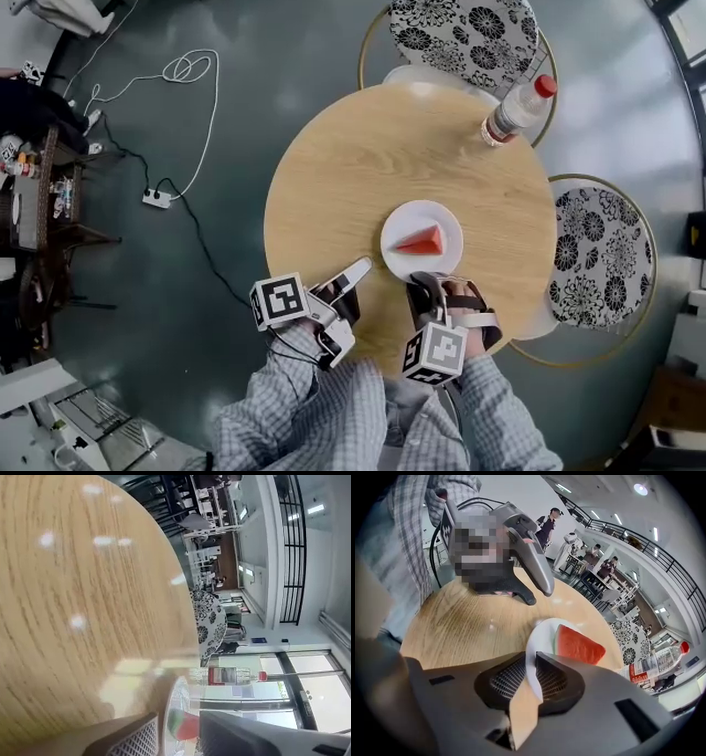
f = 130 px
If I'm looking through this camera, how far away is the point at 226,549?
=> 5.38m
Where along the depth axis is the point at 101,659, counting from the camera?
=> 0.08m
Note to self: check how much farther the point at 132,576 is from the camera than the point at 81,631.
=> 0.06m
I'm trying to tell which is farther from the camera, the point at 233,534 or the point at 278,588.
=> The point at 233,534
